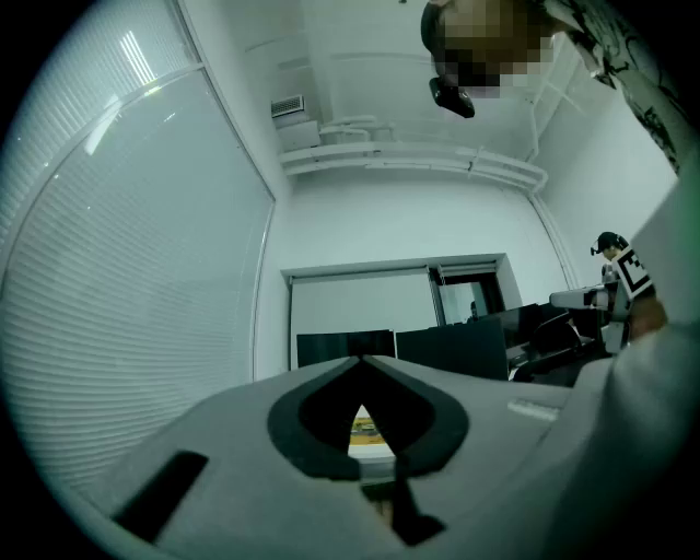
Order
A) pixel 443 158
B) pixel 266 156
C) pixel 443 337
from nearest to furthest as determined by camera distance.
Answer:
1. pixel 443 337
2. pixel 266 156
3. pixel 443 158

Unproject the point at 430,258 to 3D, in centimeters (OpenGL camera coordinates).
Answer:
(65.2, 17.0, -135.4)

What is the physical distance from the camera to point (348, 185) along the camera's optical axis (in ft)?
5.662

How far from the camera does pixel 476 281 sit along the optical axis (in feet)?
5.238

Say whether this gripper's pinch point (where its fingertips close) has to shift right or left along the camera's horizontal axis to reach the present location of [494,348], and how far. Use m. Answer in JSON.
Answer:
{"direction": "right", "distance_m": 0.534}

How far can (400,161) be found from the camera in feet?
4.751

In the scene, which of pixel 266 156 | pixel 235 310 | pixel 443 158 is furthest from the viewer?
pixel 443 158

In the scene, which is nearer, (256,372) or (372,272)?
(256,372)

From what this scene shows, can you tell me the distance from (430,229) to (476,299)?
0.953 m

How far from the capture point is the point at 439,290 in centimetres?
148.0

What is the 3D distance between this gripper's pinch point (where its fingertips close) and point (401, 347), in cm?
83.8

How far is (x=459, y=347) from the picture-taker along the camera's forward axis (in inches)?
24.05

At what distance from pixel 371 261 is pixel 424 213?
769 mm

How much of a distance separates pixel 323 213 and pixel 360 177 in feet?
2.246

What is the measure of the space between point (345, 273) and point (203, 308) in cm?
109.0

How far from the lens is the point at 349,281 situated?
1.459m

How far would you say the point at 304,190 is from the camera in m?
1.741

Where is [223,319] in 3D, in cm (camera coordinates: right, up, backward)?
(-69.2, -22.0, -72.6)

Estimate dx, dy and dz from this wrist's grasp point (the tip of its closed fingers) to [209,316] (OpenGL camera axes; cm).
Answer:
(-70.6, -13.1, -52.5)

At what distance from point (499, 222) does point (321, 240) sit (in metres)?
1.923

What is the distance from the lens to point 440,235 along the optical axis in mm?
1405

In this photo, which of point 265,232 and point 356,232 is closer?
point 265,232

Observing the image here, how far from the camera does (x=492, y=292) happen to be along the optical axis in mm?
1494

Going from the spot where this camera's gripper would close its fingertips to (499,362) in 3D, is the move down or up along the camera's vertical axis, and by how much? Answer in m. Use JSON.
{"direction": "down", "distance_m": 0.269}

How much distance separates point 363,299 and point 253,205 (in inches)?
44.79

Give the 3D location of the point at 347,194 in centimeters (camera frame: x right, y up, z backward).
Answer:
(-8.2, 90.7, -166.6)
